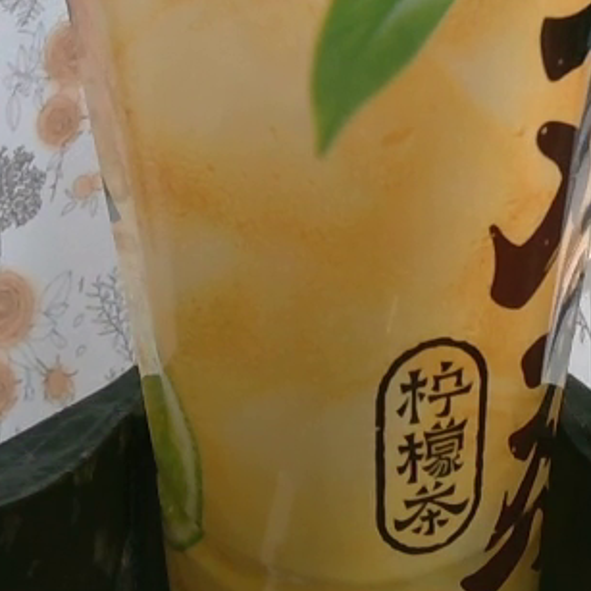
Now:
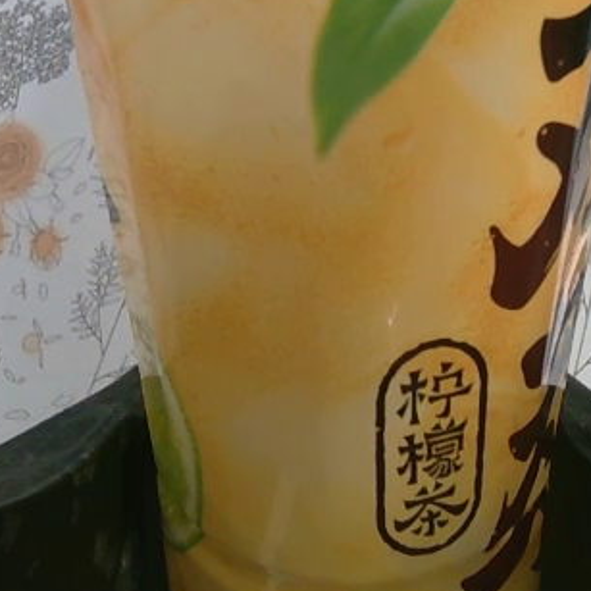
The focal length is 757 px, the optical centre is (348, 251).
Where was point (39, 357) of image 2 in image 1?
hidden
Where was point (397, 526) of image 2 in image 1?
moved
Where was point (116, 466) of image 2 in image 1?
on the gripper
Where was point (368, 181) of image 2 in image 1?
moved
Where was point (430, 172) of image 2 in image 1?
moved
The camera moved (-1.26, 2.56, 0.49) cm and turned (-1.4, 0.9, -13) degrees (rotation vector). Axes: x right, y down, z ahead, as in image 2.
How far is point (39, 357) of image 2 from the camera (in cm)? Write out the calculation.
Match in image 1: hidden, so can't triangulate
Depth by eye ≈ 36.9 cm
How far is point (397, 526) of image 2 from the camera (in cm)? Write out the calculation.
Match in image 1: it moved, so can't triangulate
Depth by eye ≈ 8.8 cm
